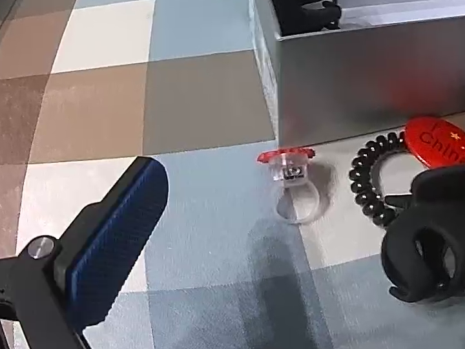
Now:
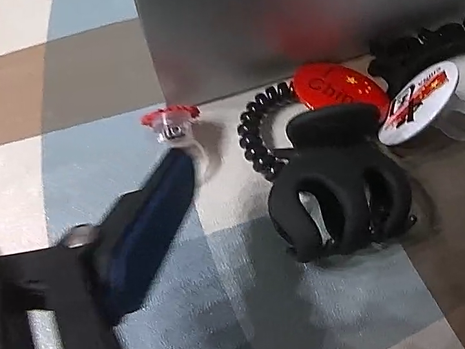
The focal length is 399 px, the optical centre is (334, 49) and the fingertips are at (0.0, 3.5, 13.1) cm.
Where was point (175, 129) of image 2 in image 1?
[294, 170]
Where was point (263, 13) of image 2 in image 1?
[382, 69]
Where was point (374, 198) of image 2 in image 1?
out of view
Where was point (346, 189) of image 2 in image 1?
[459, 241]
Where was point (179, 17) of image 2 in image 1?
[310, 67]
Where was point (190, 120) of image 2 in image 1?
[306, 162]
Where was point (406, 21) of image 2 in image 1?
out of view
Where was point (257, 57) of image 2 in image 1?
[370, 107]
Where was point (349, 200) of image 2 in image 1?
[460, 250]
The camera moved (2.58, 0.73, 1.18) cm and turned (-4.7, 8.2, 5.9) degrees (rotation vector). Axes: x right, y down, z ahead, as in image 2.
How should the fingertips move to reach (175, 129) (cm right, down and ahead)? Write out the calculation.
In image 1: (294, 170)
Lens distortion: too large to triangulate
Depth by eye ≈ 13.7 cm
Right of the camera ≈ -5.9 cm
Down from the camera ≈ 2.9 cm
From the fingertips = (right, down, depth) − fingertips = (-5.9, 2.9, 13.7) − (0.0, 3.5, 13.1) = (-5.9, -0.6, 0.6) cm
Between the fingers? no
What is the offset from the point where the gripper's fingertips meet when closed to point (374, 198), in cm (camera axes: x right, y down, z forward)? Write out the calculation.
In image 1: out of view, so can't triangulate
Depth by eye ≈ 12.4 cm
Right of the camera ≈ 1.3 cm
Down from the camera ≈ 4.9 cm
From the fingertips = (right, down, depth) − fingertips = (1.3, 4.9, 12.4) − (0.0, 3.5, 13.1) = (1.3, 1.4, -0.7) cm
Between the fingers? maybe
